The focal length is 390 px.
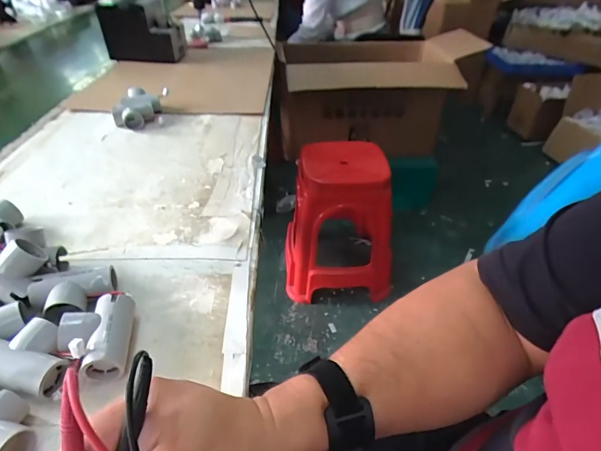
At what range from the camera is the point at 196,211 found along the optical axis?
531 millimetres

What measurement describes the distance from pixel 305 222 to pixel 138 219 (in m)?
0.775

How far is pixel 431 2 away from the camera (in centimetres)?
171.4

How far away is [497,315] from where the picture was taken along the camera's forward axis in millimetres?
304

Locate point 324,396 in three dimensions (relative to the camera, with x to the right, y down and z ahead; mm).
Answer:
(16, 117, 265)

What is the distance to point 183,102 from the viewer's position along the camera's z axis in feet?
3.824

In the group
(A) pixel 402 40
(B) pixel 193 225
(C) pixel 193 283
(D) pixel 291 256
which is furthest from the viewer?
(A) pixel 402 40

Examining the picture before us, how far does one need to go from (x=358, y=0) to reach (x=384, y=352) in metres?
1.776

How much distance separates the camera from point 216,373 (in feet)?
1.119

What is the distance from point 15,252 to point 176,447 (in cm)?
27.6

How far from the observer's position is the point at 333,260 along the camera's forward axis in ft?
5.475

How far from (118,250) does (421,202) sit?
151.5 centimetres

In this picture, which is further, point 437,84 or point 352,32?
point 352,32

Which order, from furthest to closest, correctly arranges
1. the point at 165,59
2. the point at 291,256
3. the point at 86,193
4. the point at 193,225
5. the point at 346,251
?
the point at 346,251, the point at 291,256, the point at 165,59, the point at 86,193, the point at 193,225

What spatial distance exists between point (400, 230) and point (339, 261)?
0.951 feet

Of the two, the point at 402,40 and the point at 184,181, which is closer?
the point at 184,181

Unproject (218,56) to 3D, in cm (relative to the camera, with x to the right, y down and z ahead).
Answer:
(-25.0, -51.4, 118.3)

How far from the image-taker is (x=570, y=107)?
2179 mm

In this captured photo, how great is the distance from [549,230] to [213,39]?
120.2 centimetres

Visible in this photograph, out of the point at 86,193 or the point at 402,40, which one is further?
the point at 402,40

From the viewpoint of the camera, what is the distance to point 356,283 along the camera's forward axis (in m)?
1.314

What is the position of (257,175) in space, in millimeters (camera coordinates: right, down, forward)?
(-69, -81, 623)

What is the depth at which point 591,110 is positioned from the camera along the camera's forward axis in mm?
2164
